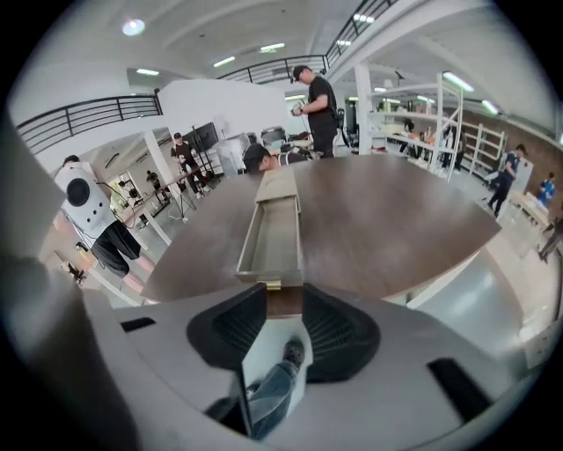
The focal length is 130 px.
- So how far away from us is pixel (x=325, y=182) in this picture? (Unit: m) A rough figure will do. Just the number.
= 0.50
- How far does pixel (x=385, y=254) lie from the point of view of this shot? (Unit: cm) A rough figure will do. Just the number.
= 23
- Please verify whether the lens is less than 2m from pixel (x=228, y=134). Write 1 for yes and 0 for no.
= 0
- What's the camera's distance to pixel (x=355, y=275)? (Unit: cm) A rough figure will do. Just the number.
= 21
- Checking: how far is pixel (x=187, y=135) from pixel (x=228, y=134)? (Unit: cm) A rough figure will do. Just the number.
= 133
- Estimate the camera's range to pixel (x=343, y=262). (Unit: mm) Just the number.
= 236
